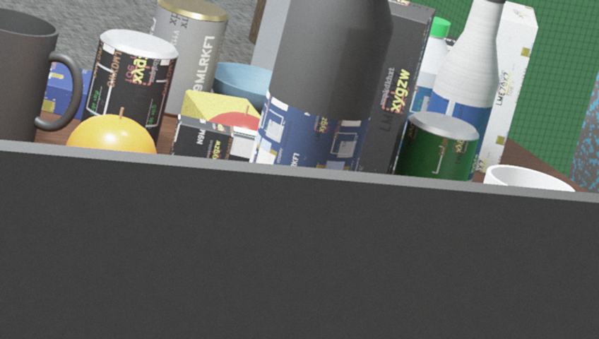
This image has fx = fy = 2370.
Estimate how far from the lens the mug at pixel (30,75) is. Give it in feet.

7.0ft.

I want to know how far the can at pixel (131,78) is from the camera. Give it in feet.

7.1ft or so.

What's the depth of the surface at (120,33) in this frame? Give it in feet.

The surface at (120,33) sits about 7.2ft away.

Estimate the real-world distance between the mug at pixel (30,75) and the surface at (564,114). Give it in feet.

About 9.0ft apart.

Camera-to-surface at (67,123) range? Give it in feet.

Somewhere near 7.1ft.

